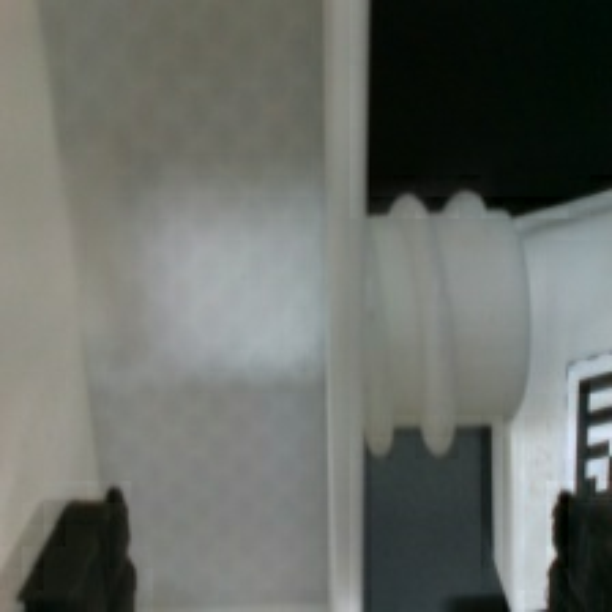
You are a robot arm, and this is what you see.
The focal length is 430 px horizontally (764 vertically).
Prompt: what depth is the spot at (490, 547) at
Answer in meters.
Response: 0.118 m

Prompt: i need the depth for the spot at (127, 184)
Answer in meters.
Response: 0.097 m

Prompt: Locate a white cabinet wall with one point.
Response: (219, 301)

